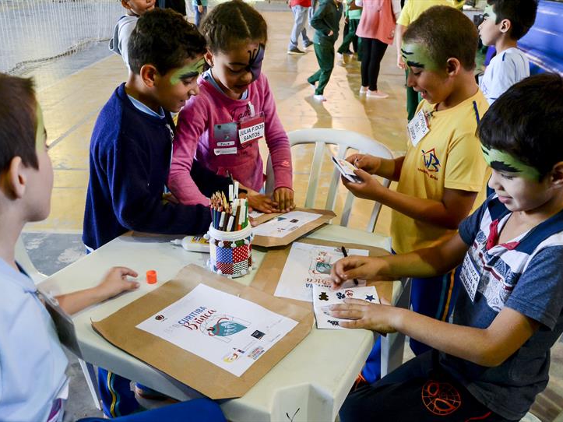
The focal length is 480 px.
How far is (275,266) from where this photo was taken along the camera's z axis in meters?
1.23

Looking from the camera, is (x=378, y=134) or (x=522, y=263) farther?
(x=378, y=134)

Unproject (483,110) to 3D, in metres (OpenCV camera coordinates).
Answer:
(0.59, -0.30, 1.44)

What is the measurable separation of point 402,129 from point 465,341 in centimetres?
383

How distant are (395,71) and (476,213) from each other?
6340mm

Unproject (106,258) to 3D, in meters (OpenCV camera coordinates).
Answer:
(-0.45, 0.12, 1.23)

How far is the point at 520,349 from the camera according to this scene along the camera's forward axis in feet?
3.46

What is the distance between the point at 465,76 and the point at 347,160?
49 centimetres

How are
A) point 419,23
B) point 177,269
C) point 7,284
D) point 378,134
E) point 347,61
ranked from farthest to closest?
point 347,61, point 378,134, point 419,23, point 177,269, point 7,284

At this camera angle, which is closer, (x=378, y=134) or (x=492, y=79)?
(x=492, y=79)

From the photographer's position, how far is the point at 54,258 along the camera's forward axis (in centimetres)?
245

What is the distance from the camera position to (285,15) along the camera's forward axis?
1259cm

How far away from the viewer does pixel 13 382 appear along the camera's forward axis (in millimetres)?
686

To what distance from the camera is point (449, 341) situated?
3.33 ft

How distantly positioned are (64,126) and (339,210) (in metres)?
2.78

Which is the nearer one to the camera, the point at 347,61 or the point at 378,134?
the point at 378,134

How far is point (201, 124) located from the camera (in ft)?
5.08

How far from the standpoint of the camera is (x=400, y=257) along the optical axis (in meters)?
1.26

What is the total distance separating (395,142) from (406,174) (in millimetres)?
2747

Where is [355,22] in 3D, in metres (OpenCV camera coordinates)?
(1.11, -2.82, 7.26)

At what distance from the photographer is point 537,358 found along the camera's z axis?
108 cm

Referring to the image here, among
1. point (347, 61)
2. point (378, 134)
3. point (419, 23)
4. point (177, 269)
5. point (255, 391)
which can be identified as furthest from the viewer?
point (347, 61)

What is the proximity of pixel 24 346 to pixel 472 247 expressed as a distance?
39.9 inches
